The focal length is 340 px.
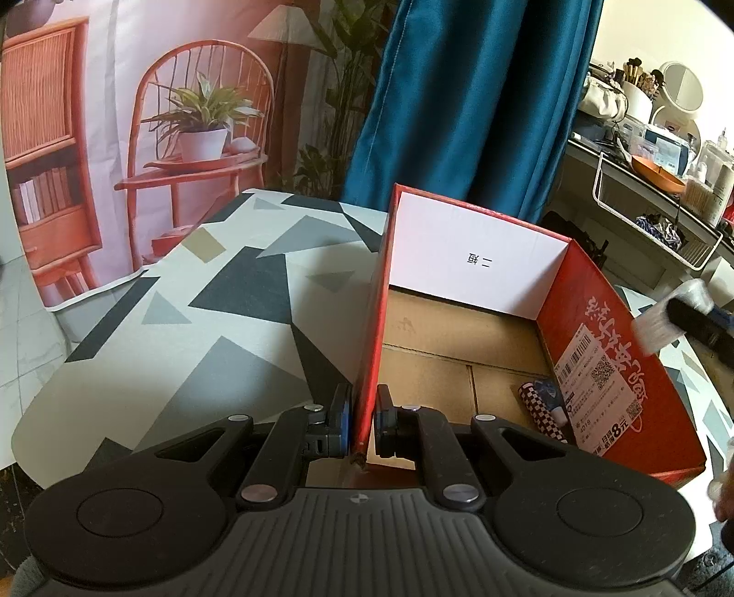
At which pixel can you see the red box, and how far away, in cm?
(610, 368), 23.2 cm

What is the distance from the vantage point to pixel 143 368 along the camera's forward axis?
0.763ft

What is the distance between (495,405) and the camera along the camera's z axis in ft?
0.901

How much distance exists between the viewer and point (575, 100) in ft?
1.662

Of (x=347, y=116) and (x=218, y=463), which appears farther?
(x=347, y=116)

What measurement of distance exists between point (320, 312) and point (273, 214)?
0.236 meters

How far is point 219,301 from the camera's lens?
31.8 cm

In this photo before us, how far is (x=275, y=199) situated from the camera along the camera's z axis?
0.538 meters

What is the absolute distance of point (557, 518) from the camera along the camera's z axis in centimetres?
4.8

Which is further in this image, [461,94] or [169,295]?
[461,94]

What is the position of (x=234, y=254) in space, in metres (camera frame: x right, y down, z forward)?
(-0.157, -0.071, 0.389)

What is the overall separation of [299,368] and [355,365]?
4.8 centimetres

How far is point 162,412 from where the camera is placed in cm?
20.9

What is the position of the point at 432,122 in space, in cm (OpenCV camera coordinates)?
(10.7, -30.1, 47.6)

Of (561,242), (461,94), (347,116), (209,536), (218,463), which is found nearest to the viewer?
(209,536)

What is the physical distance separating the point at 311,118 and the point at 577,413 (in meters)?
0.994

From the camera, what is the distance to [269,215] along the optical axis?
48.7 cm

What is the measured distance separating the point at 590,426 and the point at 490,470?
236 millimetres
